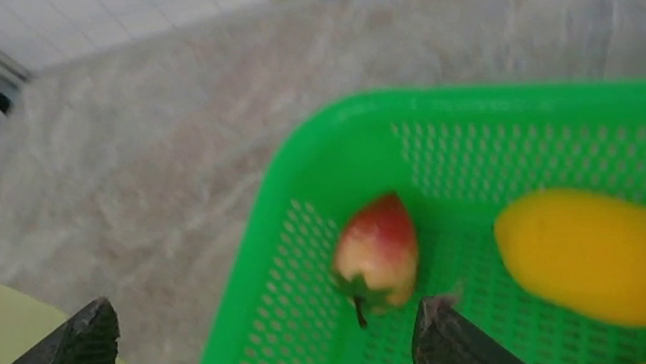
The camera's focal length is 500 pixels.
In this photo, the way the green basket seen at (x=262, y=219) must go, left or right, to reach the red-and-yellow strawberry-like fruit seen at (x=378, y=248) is right.
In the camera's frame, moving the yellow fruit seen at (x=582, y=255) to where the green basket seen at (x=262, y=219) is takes 14.8 cm left, 0.8 cm up and 6.0 cm forward.
